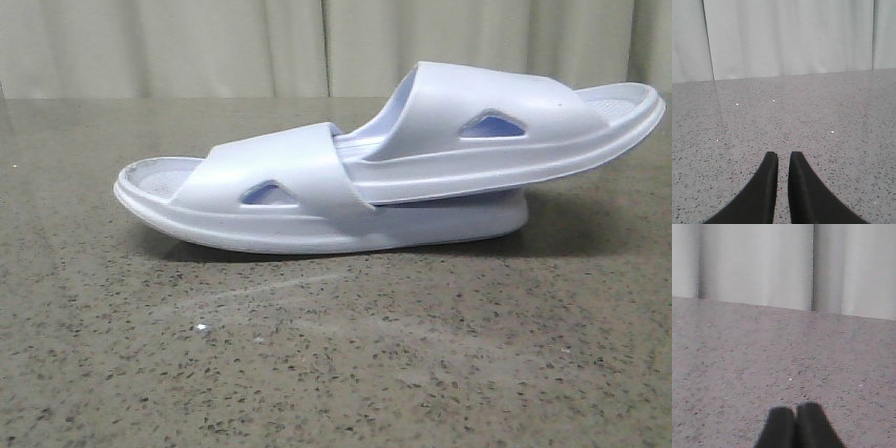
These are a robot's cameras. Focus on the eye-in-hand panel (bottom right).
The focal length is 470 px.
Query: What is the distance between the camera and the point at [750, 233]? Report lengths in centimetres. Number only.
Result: 68.1
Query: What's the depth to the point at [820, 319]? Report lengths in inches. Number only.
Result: 26.0
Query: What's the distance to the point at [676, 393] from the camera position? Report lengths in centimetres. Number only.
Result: 46.4
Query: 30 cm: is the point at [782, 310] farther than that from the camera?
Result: yes
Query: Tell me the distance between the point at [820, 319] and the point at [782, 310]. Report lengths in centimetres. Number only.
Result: 5.9
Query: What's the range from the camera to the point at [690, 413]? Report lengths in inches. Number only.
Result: 17.1
